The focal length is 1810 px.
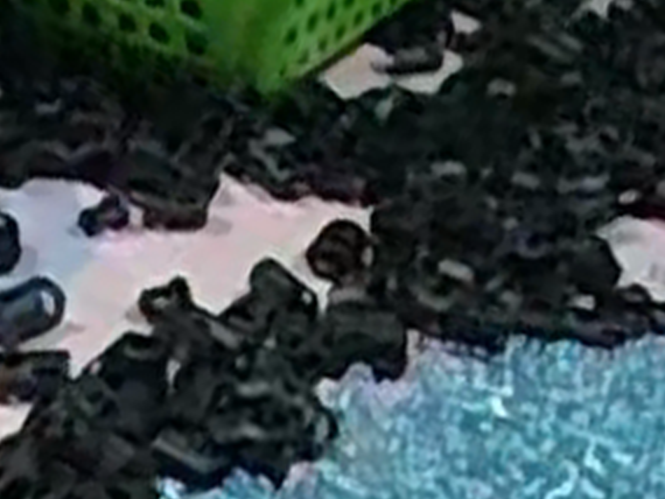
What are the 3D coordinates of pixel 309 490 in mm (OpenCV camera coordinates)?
(-5, 52, 401)

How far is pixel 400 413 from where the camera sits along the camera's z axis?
435 millimetres

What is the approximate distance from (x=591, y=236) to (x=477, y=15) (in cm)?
17.6

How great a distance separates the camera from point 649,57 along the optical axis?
630 millimetres

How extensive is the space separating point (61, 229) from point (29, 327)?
0.056 m

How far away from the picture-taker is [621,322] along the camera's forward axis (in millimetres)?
472

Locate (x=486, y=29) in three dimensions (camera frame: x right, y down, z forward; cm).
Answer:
(5.6, -8.0, 66.3)

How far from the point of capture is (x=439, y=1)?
25.94 inches

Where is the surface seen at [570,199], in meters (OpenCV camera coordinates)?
(0.069, -0.015, 0.537)

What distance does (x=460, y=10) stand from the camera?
66.6cm

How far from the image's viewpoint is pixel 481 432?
0.414 meters

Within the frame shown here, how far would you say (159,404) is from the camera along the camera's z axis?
0.429 m

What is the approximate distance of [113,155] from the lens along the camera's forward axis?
547mm

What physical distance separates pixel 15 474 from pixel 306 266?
13.7 centimetres

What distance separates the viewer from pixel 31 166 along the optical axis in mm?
546
